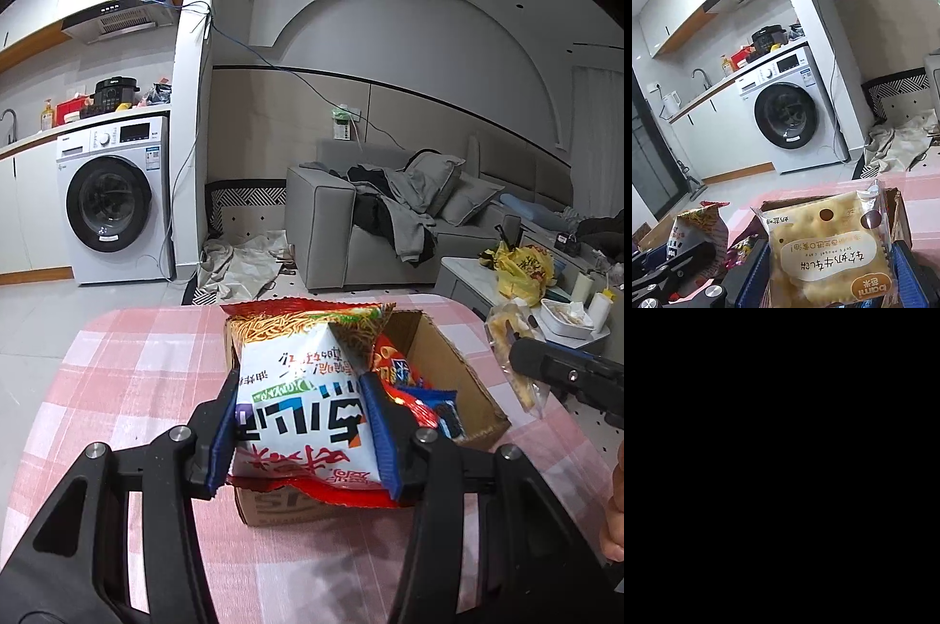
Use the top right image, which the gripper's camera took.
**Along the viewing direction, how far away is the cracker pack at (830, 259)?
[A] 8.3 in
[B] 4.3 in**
B

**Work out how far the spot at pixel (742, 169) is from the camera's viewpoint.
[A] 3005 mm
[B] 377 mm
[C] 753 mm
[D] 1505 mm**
A

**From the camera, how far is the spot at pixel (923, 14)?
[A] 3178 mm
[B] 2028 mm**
B

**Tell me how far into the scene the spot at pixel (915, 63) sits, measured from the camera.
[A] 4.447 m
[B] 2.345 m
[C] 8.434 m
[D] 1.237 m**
B

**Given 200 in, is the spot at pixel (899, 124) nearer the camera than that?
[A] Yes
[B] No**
A

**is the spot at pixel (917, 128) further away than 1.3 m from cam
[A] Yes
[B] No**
A

